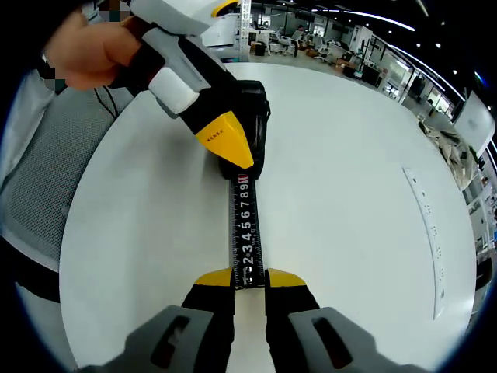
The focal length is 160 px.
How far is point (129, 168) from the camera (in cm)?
17.7
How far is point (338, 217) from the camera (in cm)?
15.7
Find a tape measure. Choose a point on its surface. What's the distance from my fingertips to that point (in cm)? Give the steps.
Where the fingertips would meet: pixel (256, 267), depth: about 12.5 cm
Tape measure: pixel (245, 235), depth: about 12.8 cm
Ahead = object depth - fingertip depth = 12.8 - 12.5 = 0.3 cm
Right of the fingertips: about -0.9 cm
Down from the fingertips: about -2.8 cm
Straight-line distance = sqrt(ahead^2 + right^2 + down^2) = sqrt(0.3^2 + (-0.9)^2 + (-2.8)^2) = 3.0 cm
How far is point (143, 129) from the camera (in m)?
0.22
